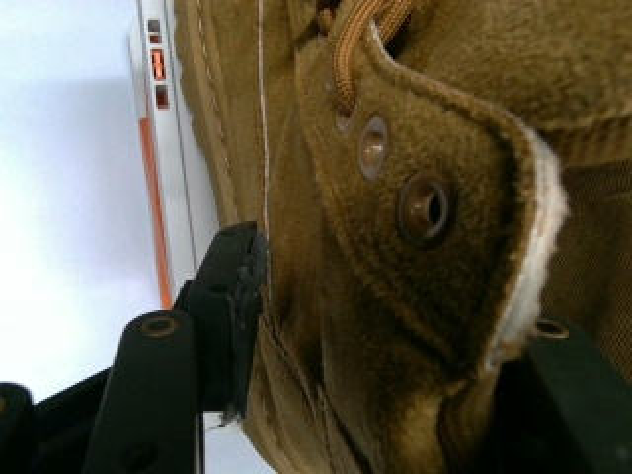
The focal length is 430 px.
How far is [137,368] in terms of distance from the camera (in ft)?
0.205

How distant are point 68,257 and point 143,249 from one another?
5.3cm

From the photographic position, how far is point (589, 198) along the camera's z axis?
0.119 metres

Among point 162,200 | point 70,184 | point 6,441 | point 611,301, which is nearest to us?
point 6,441

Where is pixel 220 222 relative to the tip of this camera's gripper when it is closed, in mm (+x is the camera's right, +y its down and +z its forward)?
(-43, -14, 61)

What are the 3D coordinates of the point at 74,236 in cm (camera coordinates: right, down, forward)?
(-18.0, -0.1, 30.7)

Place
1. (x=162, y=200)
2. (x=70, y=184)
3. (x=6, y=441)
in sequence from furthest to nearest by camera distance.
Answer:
(x=70, y=184) > (x=162, y=200) > (x=6, y=441)

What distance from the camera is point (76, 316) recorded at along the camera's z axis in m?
0.309

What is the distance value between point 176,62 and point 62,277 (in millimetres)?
213

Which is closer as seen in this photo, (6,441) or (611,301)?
(6,441)

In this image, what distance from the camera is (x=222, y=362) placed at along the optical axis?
7.8cm

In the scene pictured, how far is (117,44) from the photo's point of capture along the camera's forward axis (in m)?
0.318

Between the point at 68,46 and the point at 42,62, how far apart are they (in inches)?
0.86

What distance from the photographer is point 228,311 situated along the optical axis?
78mm

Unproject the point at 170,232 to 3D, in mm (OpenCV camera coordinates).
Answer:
(-60, -2, 173)

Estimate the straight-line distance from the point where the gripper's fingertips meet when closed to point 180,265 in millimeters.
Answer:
85

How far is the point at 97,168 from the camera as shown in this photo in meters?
0.313

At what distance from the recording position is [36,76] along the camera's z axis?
0.297 metres

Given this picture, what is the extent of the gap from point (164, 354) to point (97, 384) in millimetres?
13

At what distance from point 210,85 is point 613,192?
12.8 centimetres

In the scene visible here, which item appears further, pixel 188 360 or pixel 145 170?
pixel 145 170

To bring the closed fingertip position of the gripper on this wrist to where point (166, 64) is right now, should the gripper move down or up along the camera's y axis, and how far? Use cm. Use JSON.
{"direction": "up", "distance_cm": 7.7}

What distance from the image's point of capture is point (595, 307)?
0.337 ft

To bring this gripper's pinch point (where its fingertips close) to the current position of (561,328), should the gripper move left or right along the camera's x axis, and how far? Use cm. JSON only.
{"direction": "right", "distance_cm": 3.9}

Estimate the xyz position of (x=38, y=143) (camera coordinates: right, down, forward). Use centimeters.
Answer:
(-20.1, -6.8, 29.8)

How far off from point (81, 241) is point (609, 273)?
1.043 ft

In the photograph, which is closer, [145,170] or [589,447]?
[589,447]
